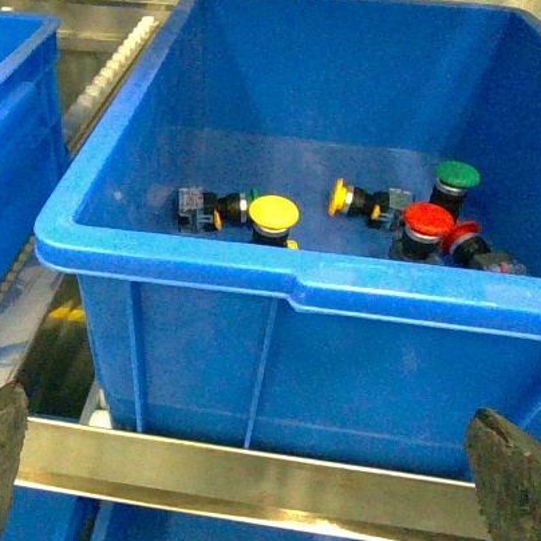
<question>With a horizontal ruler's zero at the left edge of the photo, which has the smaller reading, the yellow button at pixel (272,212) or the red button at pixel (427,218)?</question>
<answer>The yellow button</answer>
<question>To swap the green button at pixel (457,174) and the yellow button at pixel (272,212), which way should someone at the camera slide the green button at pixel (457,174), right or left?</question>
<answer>Left</answer>
